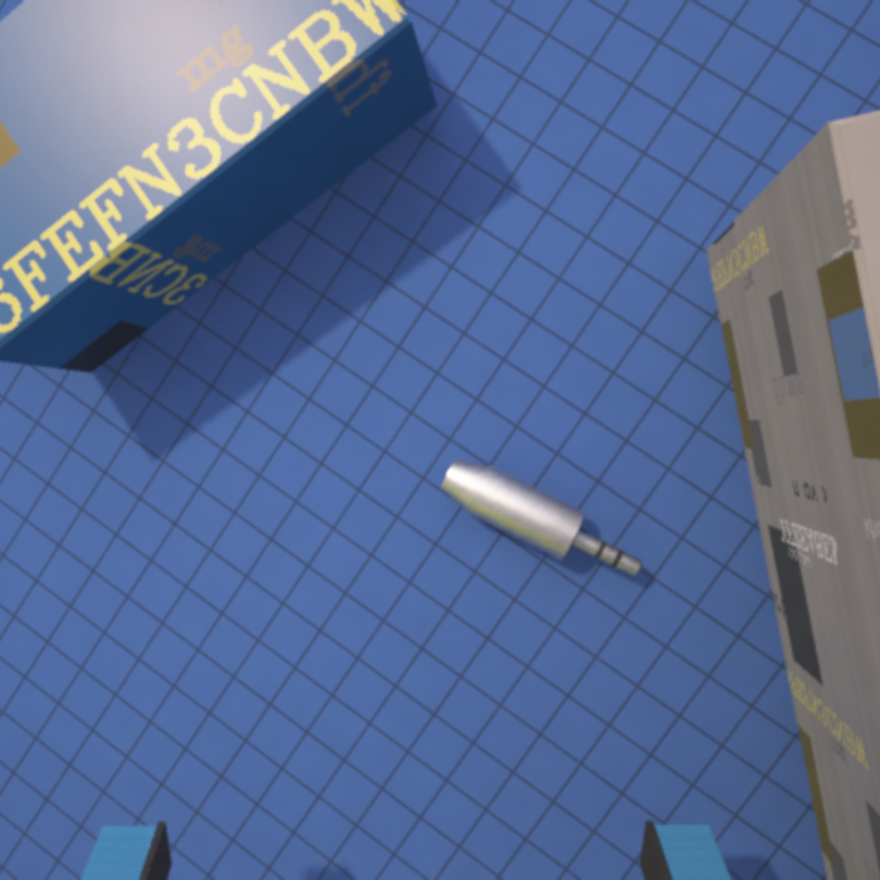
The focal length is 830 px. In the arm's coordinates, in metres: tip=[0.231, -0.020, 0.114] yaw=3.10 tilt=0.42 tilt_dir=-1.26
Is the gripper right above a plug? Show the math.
Plug: pixel (528, 514)
Where the gripper would land: (433, 754)
Error right in the image ≈ 0.019 m
Error up in the image ≈ 0.051 m
Image right, in the arm's axes = (cos(yaw), sin(yaw)) = (cos(3.10), sin(3.10)) = (-0.999, 0.042)
Image up, in the arm's axes = (-sin(yaw), cos(yaw)) = (-0.042, -0.999)
Move = error right * image right + error up * image up = 0.019 * (-0.999, 0.042) + 0.051 * (-0.042, -0.999) = (-0.021, -0.050) m
New position = tip + move = (0.231, -0.020) + (-0.021, -0.050) = (0.210, -0.070) m
Length of the move = sqrt((-0.021)^2 + (-0.050)^2) = 0.054 m
Lined up (within 0.02 m)? 0.054 >= 0.02, so no
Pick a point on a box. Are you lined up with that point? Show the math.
Box: pixel (131, 154)
Where the gripper would land: (433, 754)
Error right in the image ≈ -0.047 m
Error up in the image ≈ 0.113 m
Image right, in the arm's axes = (cos(yaw), sin(yaw)) = (cos(3.10), sin(3.10)) = (-0.999, 0.042)
Image up, in the arm's axes = (-sin(yaw), cos(yaw)) = (-0.042, -0.999)
Move = error right * image right + error up * image up = -0.047 * (-0.999, 0.042) + 0.113 * (-0.042, -0.999) = (0.042, -0.115) m
New position = tip + move = (0.231, -0.020) + (0.042, -0.115) = (0.273, -0.135) m
Length of the move = sqrt(0.042^2 + (-0.115)^2) = 0.122 m
Lined up (within 0.02 m)? 0.122 >= 0.02, so no
